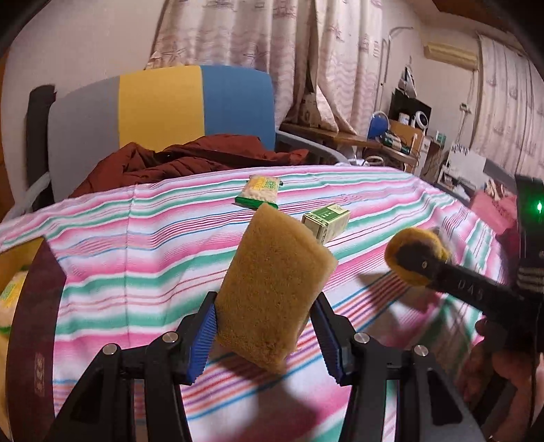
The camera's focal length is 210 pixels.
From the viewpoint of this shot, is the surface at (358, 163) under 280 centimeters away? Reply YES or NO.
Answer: YES
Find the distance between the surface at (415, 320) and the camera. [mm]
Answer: 152
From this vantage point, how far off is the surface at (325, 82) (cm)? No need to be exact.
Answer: 112
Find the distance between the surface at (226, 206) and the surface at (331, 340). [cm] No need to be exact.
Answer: 25
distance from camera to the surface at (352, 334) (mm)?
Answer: 71
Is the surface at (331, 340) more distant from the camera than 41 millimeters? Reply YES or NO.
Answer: YES
